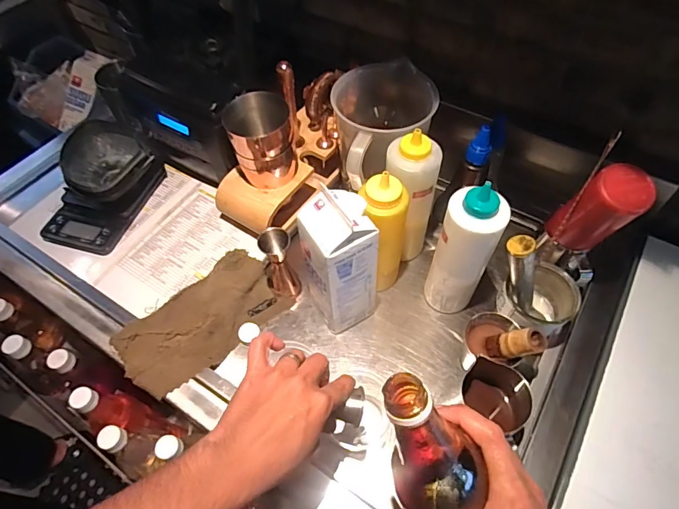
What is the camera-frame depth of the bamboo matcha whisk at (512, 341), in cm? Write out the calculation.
Edges: (485, 349), (546, 338)
True size across the view ≈ 7.3 cm
Size in the image = √((546 − 485)² + (349 − 338)²) = 62 px
Focal length ≈ 430 px
Distance from the camera = focal length × true size / size in the image = 430 × 7.3 / 62 = 50.6 cm
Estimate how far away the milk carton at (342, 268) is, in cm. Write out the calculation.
Edges: (323, 186), (348, 329)
True size across the view ≈ 18.7 cm
Size in the image = √((348 − 323)² + (329 − 186)²) = 145 px
Distance from the camera = focal length × true size / size in the image = 430 × 18.7 / 145 = 55.5 cm
